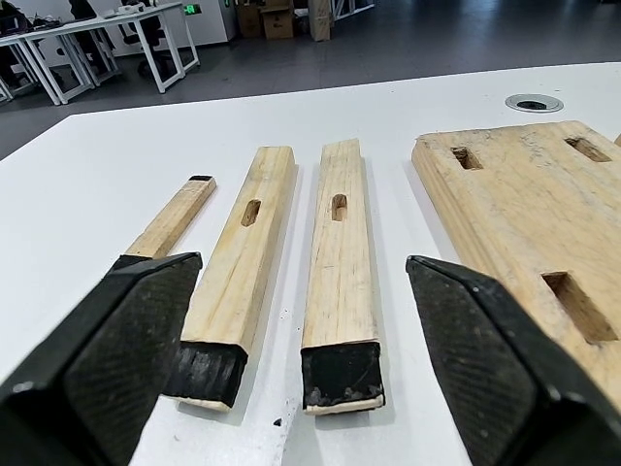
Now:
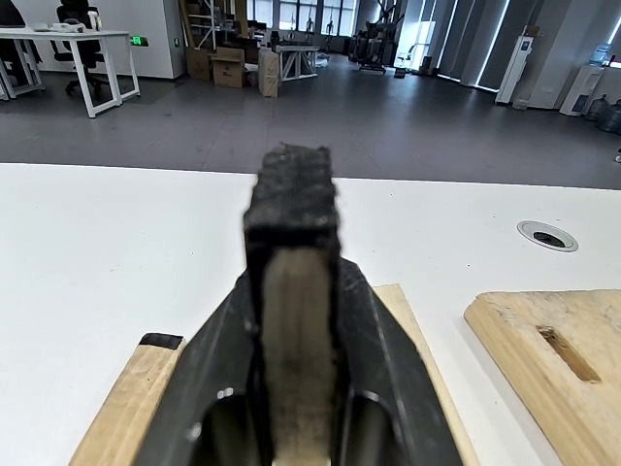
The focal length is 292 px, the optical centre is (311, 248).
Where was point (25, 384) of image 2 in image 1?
[133, 206]
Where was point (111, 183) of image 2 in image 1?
[172, 113]
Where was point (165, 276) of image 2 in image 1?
[206, 158]
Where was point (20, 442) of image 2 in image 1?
[133, 225]
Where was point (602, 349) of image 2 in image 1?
[498, 154]
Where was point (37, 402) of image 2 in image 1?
[140, 211]
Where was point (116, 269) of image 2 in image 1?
[178, 157]
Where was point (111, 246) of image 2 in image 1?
[174, 146]
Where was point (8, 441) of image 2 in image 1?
[126, 225]
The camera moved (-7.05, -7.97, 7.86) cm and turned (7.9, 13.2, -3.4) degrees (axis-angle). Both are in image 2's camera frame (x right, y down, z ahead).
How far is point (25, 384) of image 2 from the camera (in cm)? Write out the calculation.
Match in image 1: (133, 206)
Lens distortion: small
Corrected for the turn = (133, 206) rotated by (-7.9, -13.2, 3.4) degrees = (30, 228)
Disparity in y = 228 − 384 = -156 px
Pixels from centre = 228 − 248 = -20 px
Depth = (focal length × move down − pixels from centre × move ahead) ÷ disparity = (292 × (-7.97) − (-20) × 7.86) ÷ (-156) = (-2327.24 − (-157.2)) ÷ (-156) = -2170.04 ÷ (-156) = 13.9 cm
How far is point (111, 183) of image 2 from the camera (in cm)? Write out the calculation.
Match in image 1: (172, 113)
Lens distortion: small
Corrected for the turn = (172, 113) rotated by (-7.9, -13.2, 3.4) degrees = (98, 133)
Disparity in y = 133 − 183 = -50 px
Pixels from centre = 133 − 248 = -115 px
Depth = (focal length × move down − pixels from centre × move ahead) ÷ disparity = (292 × (-7.97) − (-115) × 7.86) ÷ (-50) = (-2327.24 − (-903.9)) ÷ (-50) = -1423.34 ÷ (-50) = 28.5 cm
